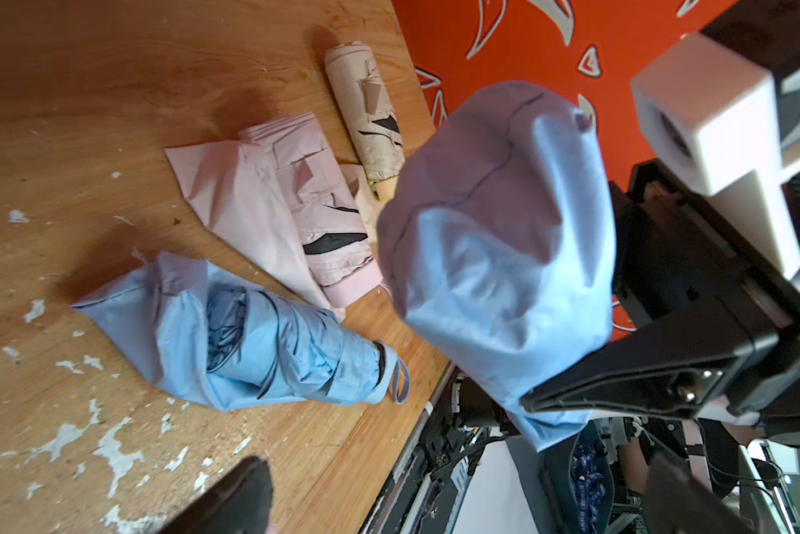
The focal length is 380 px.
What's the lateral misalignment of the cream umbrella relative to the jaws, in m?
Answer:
Left 0.097 meters.
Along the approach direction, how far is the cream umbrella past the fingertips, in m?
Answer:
0.371 meters.
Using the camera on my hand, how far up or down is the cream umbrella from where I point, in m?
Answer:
Up 0.040 meters.
